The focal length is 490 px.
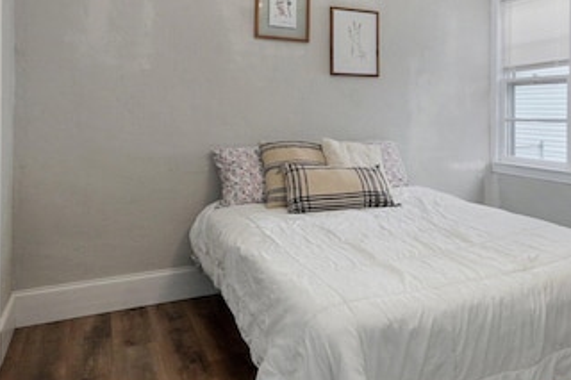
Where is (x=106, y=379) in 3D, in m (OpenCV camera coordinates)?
(-0.73, 0.80, 2.47)

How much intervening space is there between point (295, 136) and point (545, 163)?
1944 mm

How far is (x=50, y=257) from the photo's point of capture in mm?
3111

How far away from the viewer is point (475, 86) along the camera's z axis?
387 centimetres

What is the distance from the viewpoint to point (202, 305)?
3.23 metres

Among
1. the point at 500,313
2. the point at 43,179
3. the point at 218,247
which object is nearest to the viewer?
the point at 500,313

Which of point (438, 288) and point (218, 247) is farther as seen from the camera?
point (218, 247)

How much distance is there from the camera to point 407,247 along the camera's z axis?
6.66ft

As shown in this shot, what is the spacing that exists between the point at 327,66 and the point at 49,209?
6.18 ft

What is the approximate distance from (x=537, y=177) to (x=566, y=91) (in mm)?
707

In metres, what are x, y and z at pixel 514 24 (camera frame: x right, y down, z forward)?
(1.92, -1.38, 3.64)

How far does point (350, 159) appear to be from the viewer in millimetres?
3163

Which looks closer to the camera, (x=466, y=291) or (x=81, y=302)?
(x=466, y=291)

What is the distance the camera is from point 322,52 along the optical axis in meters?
3.41

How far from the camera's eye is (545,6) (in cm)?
333

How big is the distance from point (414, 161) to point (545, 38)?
1422mm

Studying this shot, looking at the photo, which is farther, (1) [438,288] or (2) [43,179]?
(2) [43,179]

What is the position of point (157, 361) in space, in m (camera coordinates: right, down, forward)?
(-0.55, 0.78, 2.59)

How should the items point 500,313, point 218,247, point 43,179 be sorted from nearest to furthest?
point 500,313, point 218,247, point 43,179

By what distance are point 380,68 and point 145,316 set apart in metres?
2.24

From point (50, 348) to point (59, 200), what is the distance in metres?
0.78

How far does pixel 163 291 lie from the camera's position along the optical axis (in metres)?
3.30

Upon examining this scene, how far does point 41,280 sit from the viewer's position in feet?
10.2
